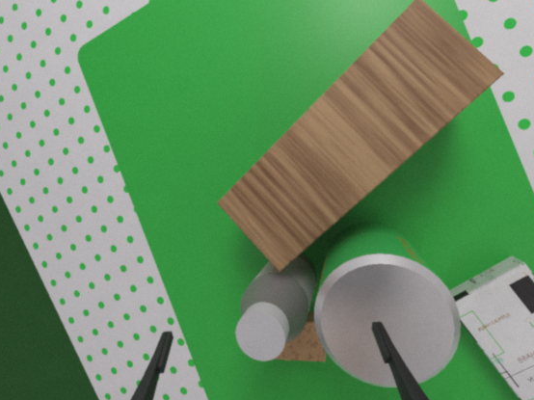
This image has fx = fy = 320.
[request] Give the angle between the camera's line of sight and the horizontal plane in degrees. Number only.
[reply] 75
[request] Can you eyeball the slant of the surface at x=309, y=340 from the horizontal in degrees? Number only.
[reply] 0
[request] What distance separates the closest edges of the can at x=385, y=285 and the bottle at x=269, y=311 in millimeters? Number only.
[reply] 9
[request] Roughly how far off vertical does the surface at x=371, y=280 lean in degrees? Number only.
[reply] 90
